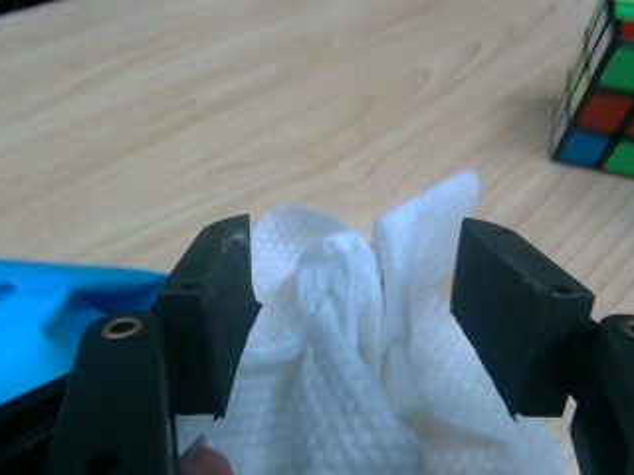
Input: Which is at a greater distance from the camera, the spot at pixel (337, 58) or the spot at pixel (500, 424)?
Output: The spot at pixel (337, 58)
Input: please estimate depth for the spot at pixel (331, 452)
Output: 90 mm
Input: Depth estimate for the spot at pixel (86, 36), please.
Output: 284 mm
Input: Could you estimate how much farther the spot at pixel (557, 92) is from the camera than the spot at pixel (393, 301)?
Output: 110 mm
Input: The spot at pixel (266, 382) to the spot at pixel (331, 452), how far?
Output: 28 mm
